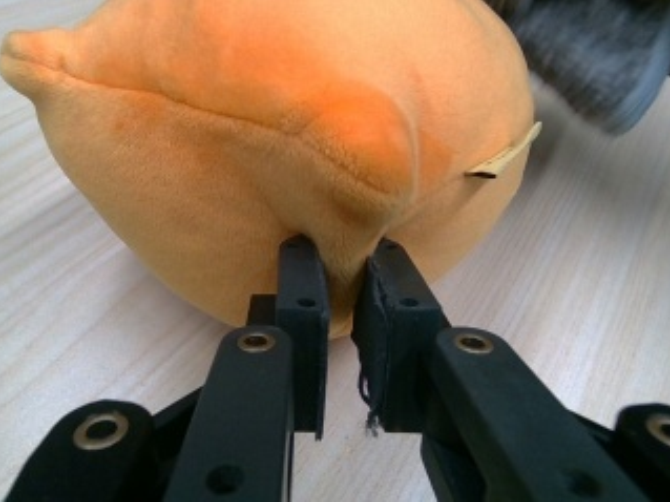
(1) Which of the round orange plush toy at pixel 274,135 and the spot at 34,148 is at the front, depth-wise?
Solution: The round orange plush toy at pixel 274,135.
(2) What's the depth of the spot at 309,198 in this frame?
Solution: 9.0 cm.
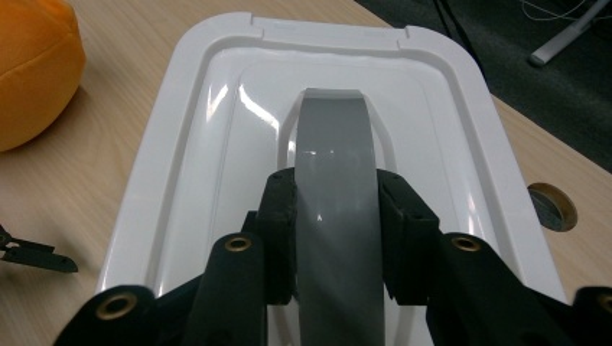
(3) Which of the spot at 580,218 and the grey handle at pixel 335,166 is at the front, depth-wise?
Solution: The grey handle at pixel 335,166.
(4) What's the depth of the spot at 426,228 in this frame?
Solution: 7.6 cm.
